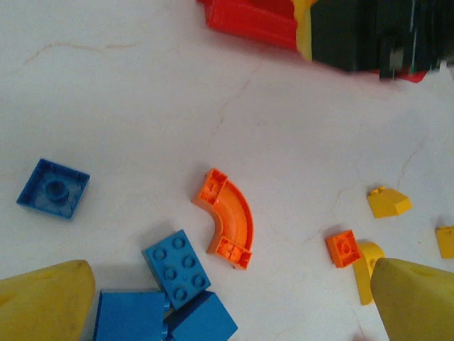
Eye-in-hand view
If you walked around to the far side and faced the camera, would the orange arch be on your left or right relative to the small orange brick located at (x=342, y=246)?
Right.
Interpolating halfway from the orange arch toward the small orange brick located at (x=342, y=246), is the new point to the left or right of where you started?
Right.
